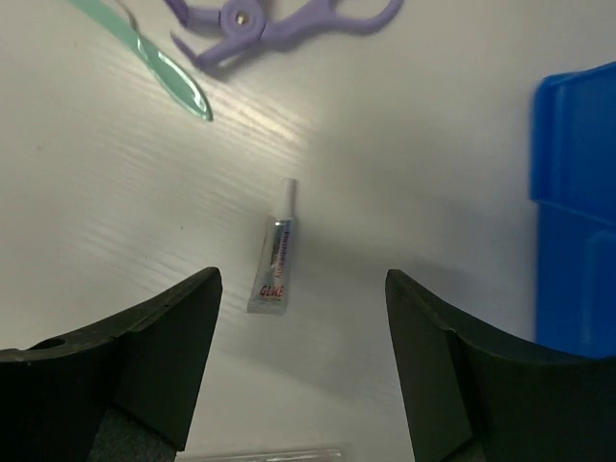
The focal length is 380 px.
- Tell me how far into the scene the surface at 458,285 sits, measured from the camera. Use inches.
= 8
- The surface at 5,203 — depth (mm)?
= 196
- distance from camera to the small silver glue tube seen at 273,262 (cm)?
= 20
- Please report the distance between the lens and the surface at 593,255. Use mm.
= 130
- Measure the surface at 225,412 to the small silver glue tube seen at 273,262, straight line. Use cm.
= 9
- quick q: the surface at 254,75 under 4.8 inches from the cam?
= No.
